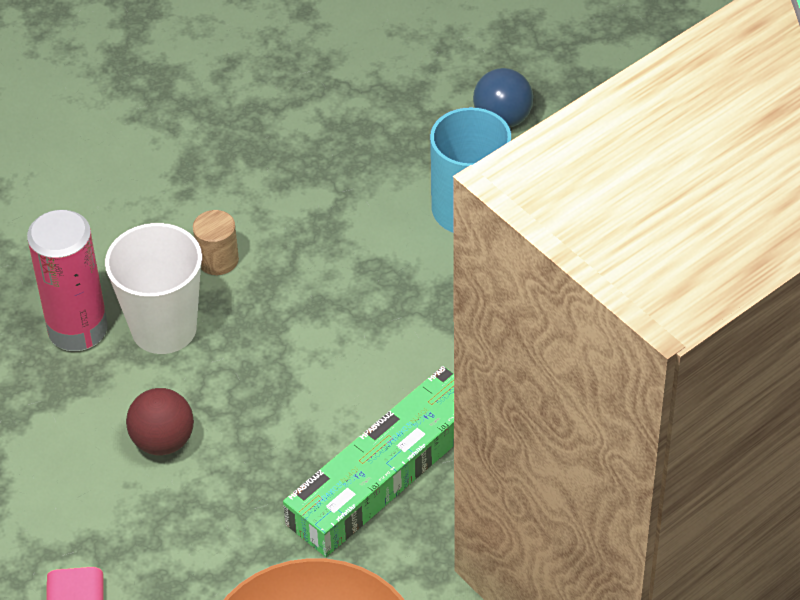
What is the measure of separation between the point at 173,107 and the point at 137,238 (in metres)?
0.256

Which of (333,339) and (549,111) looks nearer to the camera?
(333,339)

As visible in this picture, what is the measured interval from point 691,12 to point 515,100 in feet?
0.813

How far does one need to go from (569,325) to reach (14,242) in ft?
2.546

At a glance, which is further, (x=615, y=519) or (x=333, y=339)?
(x=333, y=339)

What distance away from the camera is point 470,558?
6.075 feet

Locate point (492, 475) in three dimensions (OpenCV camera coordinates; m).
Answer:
(0.069, 0.130, 1.733)

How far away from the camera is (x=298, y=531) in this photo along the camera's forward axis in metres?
1.912

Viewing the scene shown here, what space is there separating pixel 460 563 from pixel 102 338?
1.308 feet

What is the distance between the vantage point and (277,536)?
191.8 centimetres

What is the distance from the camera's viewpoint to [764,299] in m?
1.464

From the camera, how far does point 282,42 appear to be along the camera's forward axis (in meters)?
2.292

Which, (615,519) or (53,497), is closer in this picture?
(615,519)

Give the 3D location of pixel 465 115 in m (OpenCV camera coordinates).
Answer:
(0.059, -0.166, 2.102)

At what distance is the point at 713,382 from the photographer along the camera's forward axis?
1489 millimetres

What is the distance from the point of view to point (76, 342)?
2033 mm

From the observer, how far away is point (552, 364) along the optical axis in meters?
1.559
